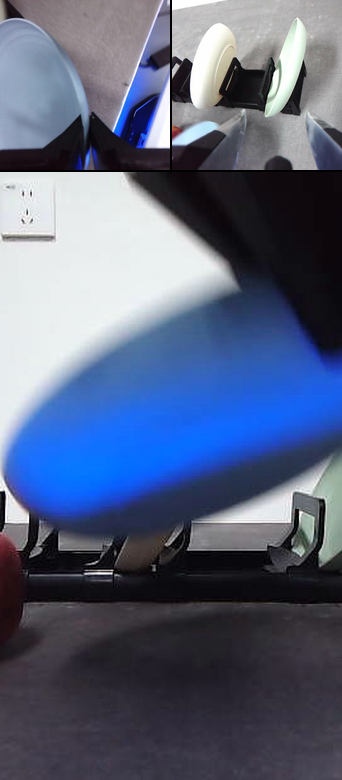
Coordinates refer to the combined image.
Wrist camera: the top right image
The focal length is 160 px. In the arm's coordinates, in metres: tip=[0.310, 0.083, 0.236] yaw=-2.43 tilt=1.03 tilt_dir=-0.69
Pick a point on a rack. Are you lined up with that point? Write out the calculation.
Rack: pixel (245, 88)
Spot straight below the gripper: (304, 164)
Error right in the picture ≈ -0.141 m
Error up in the picture ≈ 0.189 m
Picture right, in the arm's axes = (cos(yaw), sin(yaw)) = (cos(-2.43), sin(-2.43)) = (-0.757, -0.653)
Picture up, in the arm's axes = (-sin(yaw), cos(yaw)) = (0.653, -0.757)
Move = error right · picture right + error up · picture up = -0.141 · (-0.757, -0.653) + 0.189 · (0.653, -0.757) = (0.230, -0.051) m
New position = tip + move = (0.310, 0.083) + (0.230, -0.051) = (0.540, 0.032) m
Length of the move = √(0.230² + (-0.051)²) = 0.236 m
Lined up (within 0.02 m)? 0.236 ≥ 0.02, so no
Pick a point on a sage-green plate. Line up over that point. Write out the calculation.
Sage-green plate: pixel (289, 67)
Spot straight below the gripper: (304, 164)
Error right in the picture ≈ 0.006 m (measured in the arm's xy plane; from this camera angle, the point appears left of the landing spot)
Error up in the picture ≈ 0.095 m
Picture right, in the arm's axes = (cos(yaw), sin(yaw)) = (cos(-2.43), sin(-2.43)) = (-0.757, -0.653)
Picture up, in the arm's axes = (-sin(yaw), cos(yaw)) = (0.653, -0.757)
Move = error right · picture right + error up · picture up = 0.006 · (-0.757, -0.653) + 0.095 · (0.653, -0.757) = (0.057, -0.076) m
New position = tip + move = (0.310, 0.083) + (0.057, -0.076) = (0.367, 0.007) m
Length of the move = √(0.057² + (-0.076)²) = 0.095 m
Lined up before the move (within 0.02 m)? 0.095 ≥ 0.02, so no
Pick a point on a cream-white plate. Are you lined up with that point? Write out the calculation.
Cream-white plate: pixel (213, 67)
Spot straight below the gripper: (304, 164)
Error right in the picture ≈ -0.138 m
Error up in the picture ≈ 0.142 m
Picture right, in the arm's axes = (cos(yaw), sin(yaw)) = (cos(-2.43), sin(-2.43)) = (-0.757, -0.653)
Picture up, in the arm's axes = (-sin(yaw), cos(yaw)) = (0.653, -0.757)
Move = error right · picture right + error up · picture up = -0.138 · (-0.757, -0.653) + 0.142 · (0.653, -0.757) = (0.197, -0.017) m
New position = tip + move = (0.310, 0.083) + (0.197, -0.017) = (0.507, 0.066) m
Length of the move = √(0.197² + (-0.017)²) = 0.198 m
Lined up (within 0.02 m)? 0.198 ≥ 0.02, so no
